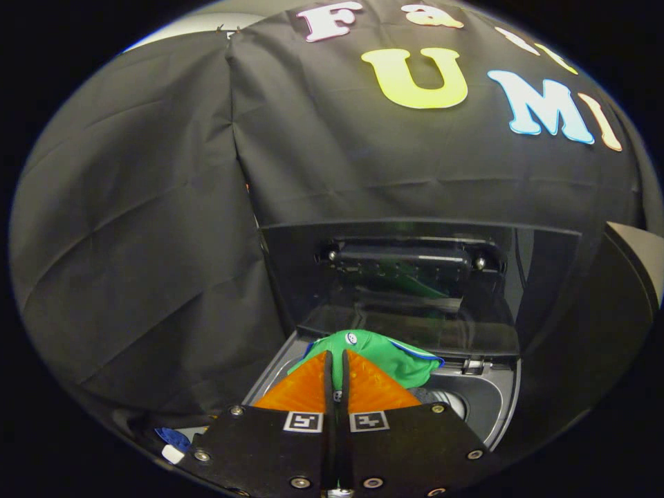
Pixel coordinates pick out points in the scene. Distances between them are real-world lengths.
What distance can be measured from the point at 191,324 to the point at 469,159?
3.388 ft

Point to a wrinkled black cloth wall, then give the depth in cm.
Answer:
(155,228), 48.4 cm

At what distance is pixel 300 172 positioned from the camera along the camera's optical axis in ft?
2.181

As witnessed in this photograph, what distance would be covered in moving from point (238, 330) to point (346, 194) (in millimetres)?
627

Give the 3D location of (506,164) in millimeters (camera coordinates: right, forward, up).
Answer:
(530, 494, 310)

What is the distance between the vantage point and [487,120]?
45.7 cm

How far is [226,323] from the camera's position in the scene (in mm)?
650

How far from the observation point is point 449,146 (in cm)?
55.4

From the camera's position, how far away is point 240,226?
66.1cm

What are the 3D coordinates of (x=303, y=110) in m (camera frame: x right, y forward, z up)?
(-0.096, 0.583, 0.502)

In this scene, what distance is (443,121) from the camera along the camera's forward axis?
0.524 meters

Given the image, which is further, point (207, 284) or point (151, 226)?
point (207, 284)

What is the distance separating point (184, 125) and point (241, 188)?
33.5 cm

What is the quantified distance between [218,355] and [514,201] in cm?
114.4

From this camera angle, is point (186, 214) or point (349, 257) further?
point (186, 214)

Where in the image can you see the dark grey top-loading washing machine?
[493,401]

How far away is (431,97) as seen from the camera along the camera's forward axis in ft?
1.630

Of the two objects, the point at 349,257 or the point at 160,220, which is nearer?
the point at 349,257

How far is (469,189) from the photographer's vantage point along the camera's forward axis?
583 mm
